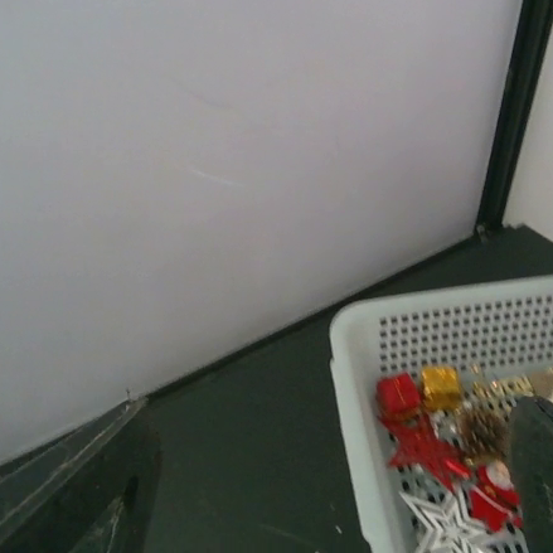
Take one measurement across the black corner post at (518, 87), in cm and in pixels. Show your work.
Physical size ≈ 3.8 cm
Opposite edges: (505, 84), (535, 92)
Apparent size = √((535 − 505)² + (92 − 84)²) = 31 px
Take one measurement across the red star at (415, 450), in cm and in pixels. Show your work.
Physical size ≈ 7.7 cm
Opposite edges: (390, 421), (451, 491)
Apparent size = √((451 − 390)² + (491 − 421)²) = 93 px
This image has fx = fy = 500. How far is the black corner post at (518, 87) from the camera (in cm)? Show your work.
Distance from the camera = focal length × physical size ÷ apparent size = 500 × 3.8 ÷ 31 = 61.3 cm
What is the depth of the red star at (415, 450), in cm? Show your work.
Distance from the camera = focal length × physical size ÷ apparent size = 500 × 7.7 ÷ 93 = 41.4 cm
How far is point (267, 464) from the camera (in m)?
0.457
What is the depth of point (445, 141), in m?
0.614
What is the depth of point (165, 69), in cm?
38.5
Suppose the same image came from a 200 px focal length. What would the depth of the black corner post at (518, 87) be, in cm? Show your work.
Distance from the camera = focal length × physical size ÷ apparent size = 200 × 3.8 ÷ 31 = 24.5 cm
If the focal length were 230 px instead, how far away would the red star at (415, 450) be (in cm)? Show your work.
Distance from the camera = focal length × physical size ÷ apparent size = 230 × 7.7 ÷ 93 = 19.0 cm
